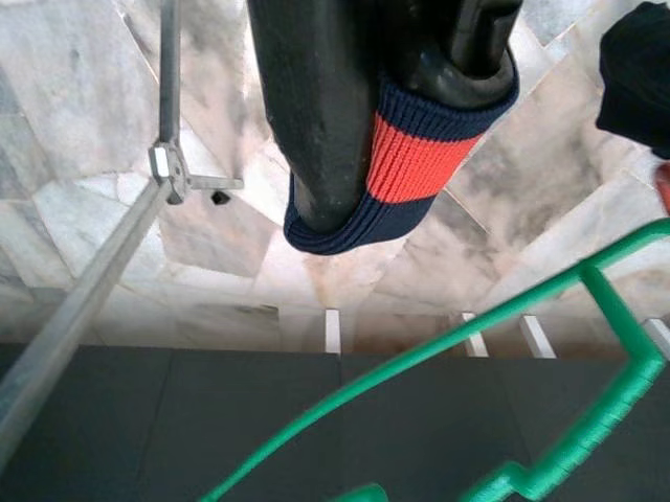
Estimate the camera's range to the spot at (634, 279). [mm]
1092 mm
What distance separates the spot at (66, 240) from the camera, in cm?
94.2 cm
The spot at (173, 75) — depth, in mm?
518 mm
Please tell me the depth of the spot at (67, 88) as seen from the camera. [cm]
73.1 cm
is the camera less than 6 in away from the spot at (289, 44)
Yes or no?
yes
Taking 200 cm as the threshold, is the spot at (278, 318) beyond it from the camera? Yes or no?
no
